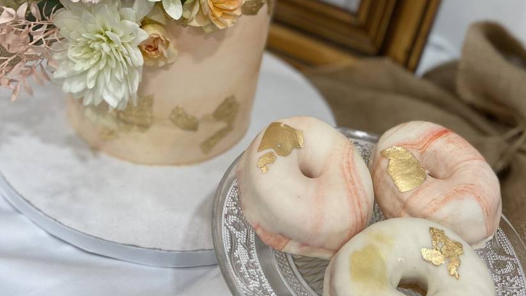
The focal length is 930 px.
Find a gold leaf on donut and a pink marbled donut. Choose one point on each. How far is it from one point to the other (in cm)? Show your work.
Gold leaf on donut: pixel (443, 252), depth ≈ 49.7 cm
Pink marbled donut: pixel (305, 188), depth ≈ 50.7 cm
Offset in the image plane ≈ 8.1 cm
Depth offset = 50.7 − 49.7 = 1.0 cm
Straight-line distance = √(offset in the image plane² + depth offset²) = √(8.1² + 1.0²) = 8.2 cm
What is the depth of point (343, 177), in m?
0.515
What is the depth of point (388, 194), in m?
0.533
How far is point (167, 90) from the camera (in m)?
0.589
